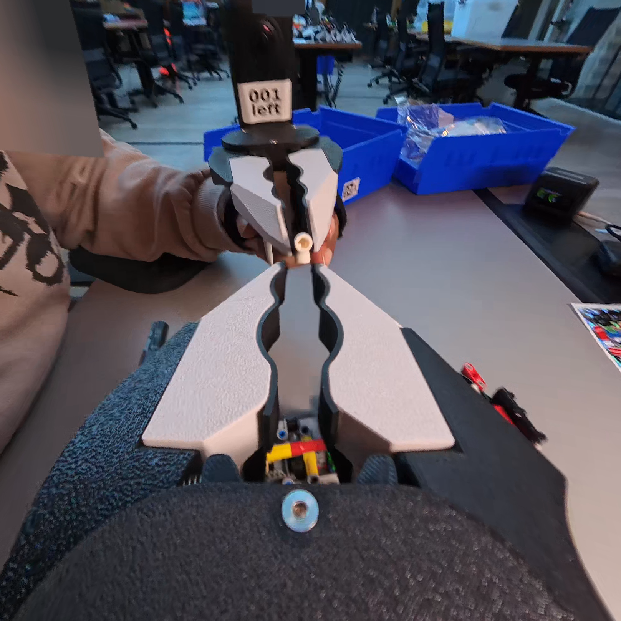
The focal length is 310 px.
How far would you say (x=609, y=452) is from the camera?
0.247 m

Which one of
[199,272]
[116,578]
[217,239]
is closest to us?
[116,578]

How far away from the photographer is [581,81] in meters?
4.314

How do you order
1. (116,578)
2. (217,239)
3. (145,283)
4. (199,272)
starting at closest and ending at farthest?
(116,578)
(217,239)
(145,283)
(199,272)

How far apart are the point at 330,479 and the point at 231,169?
8.27 inches

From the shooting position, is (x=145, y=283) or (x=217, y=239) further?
(x=145, y=283)

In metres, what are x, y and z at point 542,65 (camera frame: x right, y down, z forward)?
(2.495, -2.654, 3.281)

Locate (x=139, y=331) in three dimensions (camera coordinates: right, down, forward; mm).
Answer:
(-176, 20, 314)

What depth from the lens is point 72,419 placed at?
248mm

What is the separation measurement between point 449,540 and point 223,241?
30.0 cm

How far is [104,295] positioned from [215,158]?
0.243 metres

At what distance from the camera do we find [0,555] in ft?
0.618

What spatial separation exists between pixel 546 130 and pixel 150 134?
3.597 metres

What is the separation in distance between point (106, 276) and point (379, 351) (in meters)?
0.383

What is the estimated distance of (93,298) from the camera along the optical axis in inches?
13.62

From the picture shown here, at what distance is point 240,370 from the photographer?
0.080 metres

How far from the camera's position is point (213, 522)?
50mm

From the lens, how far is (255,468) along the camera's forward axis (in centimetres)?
22.2

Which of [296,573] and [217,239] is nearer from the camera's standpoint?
[296,573]

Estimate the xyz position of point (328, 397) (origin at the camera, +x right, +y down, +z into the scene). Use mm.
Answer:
(4, 20, 75)

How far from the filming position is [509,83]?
120.19 inches

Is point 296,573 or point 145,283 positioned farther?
point 145,283
